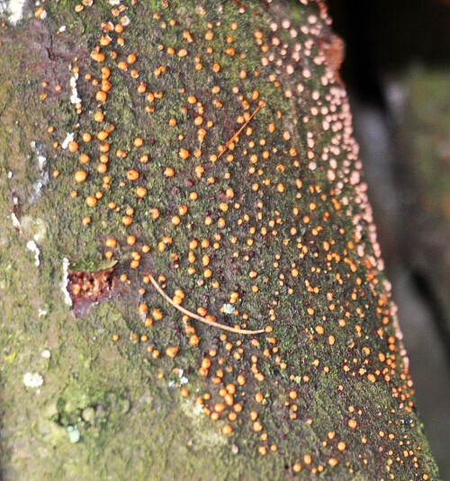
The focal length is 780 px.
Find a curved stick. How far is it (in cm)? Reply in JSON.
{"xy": [200, 316], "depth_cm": 12.1}
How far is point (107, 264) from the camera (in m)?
0.119
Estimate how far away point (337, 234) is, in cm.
14.2
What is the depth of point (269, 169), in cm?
13.4
